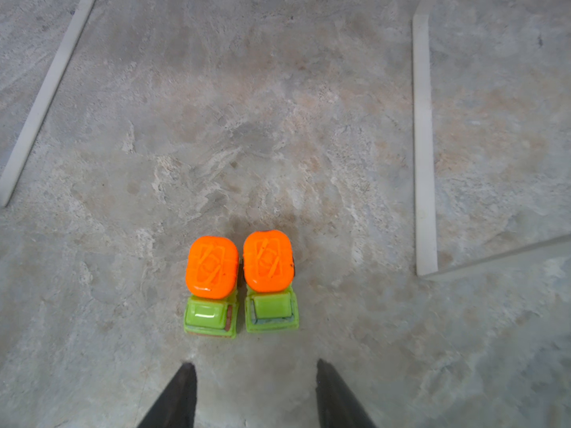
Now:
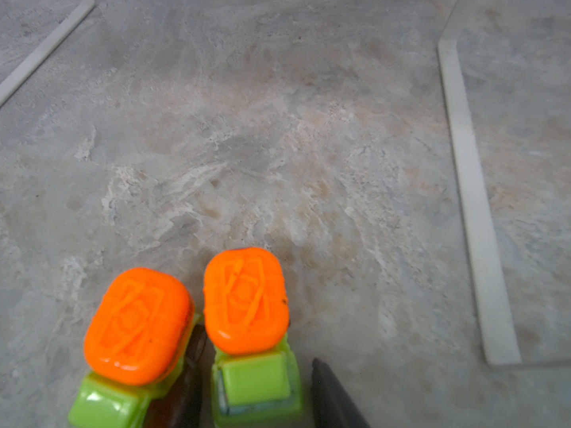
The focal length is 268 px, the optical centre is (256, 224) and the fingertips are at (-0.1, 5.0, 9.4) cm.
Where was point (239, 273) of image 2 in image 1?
[265, 247]
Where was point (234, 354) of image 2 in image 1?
[261, 292]
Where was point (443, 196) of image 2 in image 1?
[402, 164]
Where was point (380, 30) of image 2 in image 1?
[363, 4]
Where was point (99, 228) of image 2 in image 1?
[155, 206]
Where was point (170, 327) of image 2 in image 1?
[233, 265]
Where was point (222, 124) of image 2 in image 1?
[233, 112]
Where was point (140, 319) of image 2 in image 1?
[215, 264]
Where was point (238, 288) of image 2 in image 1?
[264, 256]
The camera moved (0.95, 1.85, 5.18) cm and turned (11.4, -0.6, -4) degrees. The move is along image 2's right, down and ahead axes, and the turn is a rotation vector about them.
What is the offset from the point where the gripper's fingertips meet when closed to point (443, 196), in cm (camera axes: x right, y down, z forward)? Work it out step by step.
Match in image 1: (402, 164)
Lens distortion: small
With the camera's turn undone = (402, 164) rotated by (-11.4, 0.6, 4) degrees = (405, 228)
Parallax in x = 405 − 443 = -38 px
Pixels from centre = 405 − 256 = 149 px
Depth = (focal length × move right − pixels from centre × move ahead) ÷ parallax = (268 × 0.95 − 149 × 5.18) ÷ (-38) = (254.6 − 771.82) ÷ (-38) = -517.22 ÷ (-38) = 13.6 cm
Right of the camera ≈ 9.6 cm
Down from the camera ≈ -1.3 cm
From the fingertips = (right, down, depth) − fingertips = (9.6, -1.3, 13.6) − (-0.1, 5.0, 9.4) = (9.7, -6.3, 4.2) cm
Between the fingers? no
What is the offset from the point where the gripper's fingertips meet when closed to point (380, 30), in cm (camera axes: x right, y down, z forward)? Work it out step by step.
Match in image 1: (363, 4)
Lens distortion: small
With the camera's turn undone = (363, 4) rotated by (-11.4, 0.6, 4) degrees = (364, 88)
Parallax in y = 88 − 30 = 58 px
Pixels from centre = 88 − 224 = -136 px
Depth = (focal length × move down − pixels from centre × move ahead) ÷ parallax = (268 × 1.85 − (-136) × 5.18) ÷ 58 = (495.8 − (-704.48)) ÷ 58 = 1200.28 ÷ 58 = 20.7 cm
Right of the camera ≈ 9.7 cm
Down from the camera ≈ -14.1 cm
From the fingertips = (right, down, depth) − fingertips = (9.7, -14.1, 20.7) − (-0.1, 5.0, 9.4) = (9.8, -19.1, 11.3) cm
Between the fingers? no
